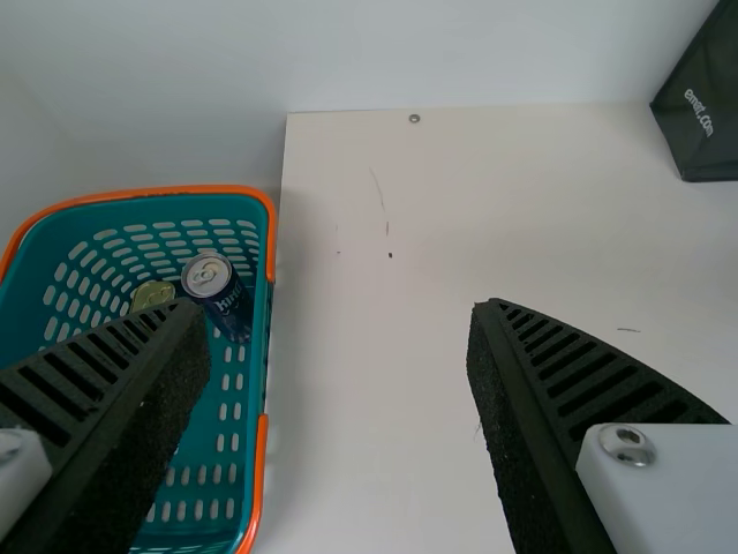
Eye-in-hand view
Depth estimate for the spot at pixel x=610, y=270, please. Tell me briefly. 19.2in from the camera.
What's the camera depth reading for the back wall seen at x=461, y=47? Tell me briefly. Its depth is about 20.8in.
Tell me how much more distant the spot at pixel x=604, y=255 is than the spot at pixel x=331, y=462. Tell me briefly. Looks like 3.5in.
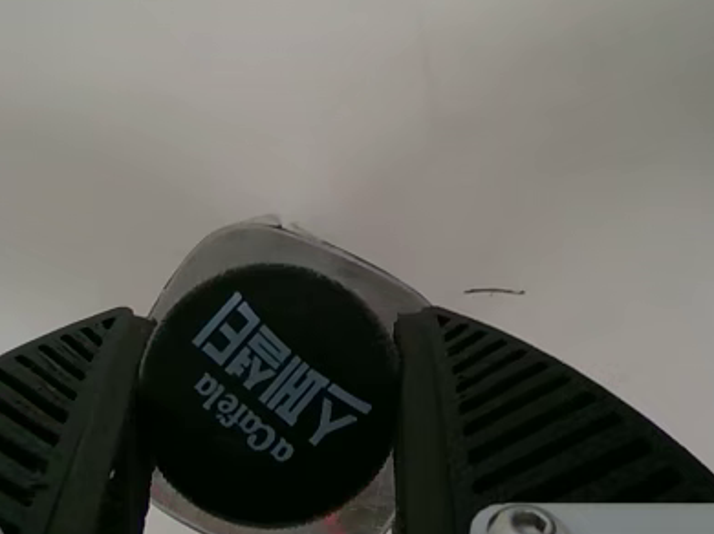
Depth estimate for the cap seen at x=270, y=395, please. Tell me briefly. 4.1in from the camera.
What's the camera depth reading for the spot at pixel x=194, y=203? Tell me briefly. Its depth is about 10.8in.
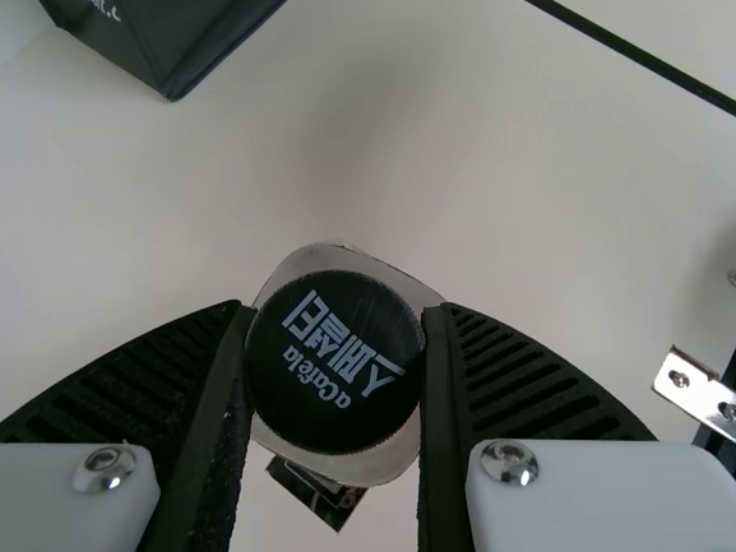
Depth estimate for the black cap seen at x=334, y=362, please. Tell me briefly. 4.1in from the camera.
What's the camera depth reading for the spot at pixel x=609, y=254? Tell me briefly. Its depth is about 14.9in.
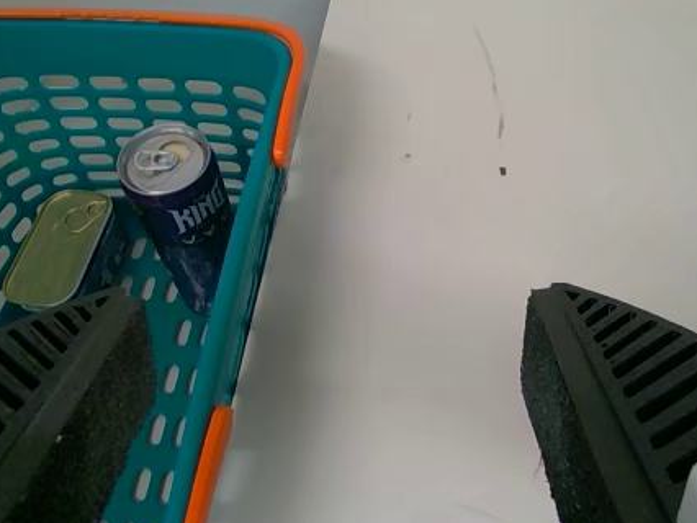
Depth estimate for the flat gold-lidded tin seen at x=62, y=249, please. Tell me briefly. 18.9in from the camera.
What's the camera depth reading for the blue can seen at x=177, y=216? Tell me briefly. Its depth is about 14.9in.
